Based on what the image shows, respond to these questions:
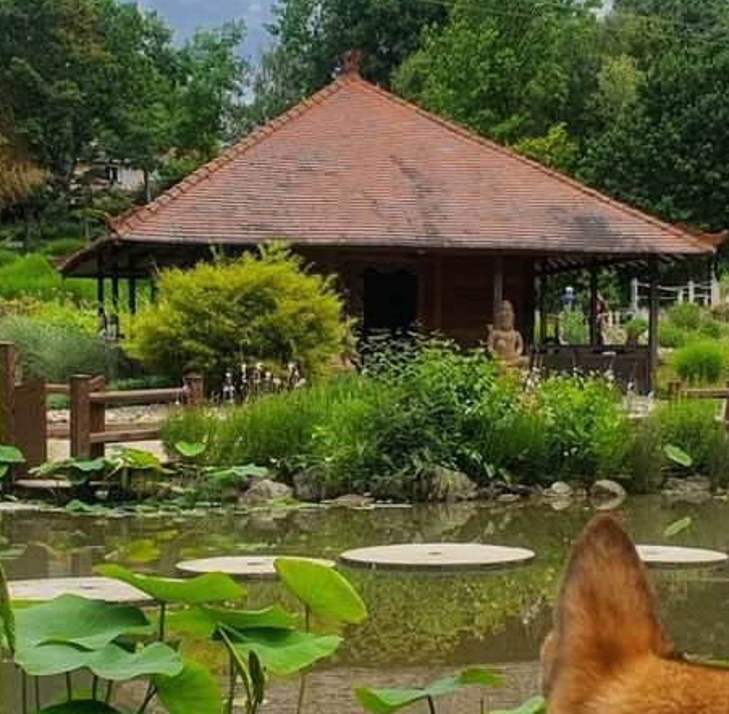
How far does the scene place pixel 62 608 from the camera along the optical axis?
4.41 metres

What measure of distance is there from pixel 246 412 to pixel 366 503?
1.86 meters

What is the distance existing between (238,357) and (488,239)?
6.44 metres

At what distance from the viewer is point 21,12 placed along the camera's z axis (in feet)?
172

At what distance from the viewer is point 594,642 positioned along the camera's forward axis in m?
1.44

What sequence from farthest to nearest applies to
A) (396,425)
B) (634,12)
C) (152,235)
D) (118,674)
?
(634,12) → (152,235) → (396,425) → (118,674)

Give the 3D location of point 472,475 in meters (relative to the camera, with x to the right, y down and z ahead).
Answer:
(1.09, 1.19, 13.99)

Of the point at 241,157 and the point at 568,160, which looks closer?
the point at 241,157

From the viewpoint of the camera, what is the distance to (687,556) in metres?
9.98

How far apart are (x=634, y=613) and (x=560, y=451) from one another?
12.9 metres

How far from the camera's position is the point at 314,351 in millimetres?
18523

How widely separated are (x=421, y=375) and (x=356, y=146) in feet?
39.6

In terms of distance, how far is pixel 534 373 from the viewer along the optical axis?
19346 millimetres

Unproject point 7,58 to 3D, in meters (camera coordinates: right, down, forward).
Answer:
(-12.94, -10.80, 52.57)

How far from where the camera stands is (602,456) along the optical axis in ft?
46.7

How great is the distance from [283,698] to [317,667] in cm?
76

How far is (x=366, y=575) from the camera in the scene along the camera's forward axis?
9.36 metres

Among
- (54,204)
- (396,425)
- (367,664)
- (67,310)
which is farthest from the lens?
(54,204)

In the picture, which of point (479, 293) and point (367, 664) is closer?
point (367, 664)

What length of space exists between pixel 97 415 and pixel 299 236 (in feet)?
29.6

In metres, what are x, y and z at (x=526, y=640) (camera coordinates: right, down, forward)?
(0.87, 1.53, 7.44)

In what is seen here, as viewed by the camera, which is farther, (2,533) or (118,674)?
(2,533)

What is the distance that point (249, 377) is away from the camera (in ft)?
59.9
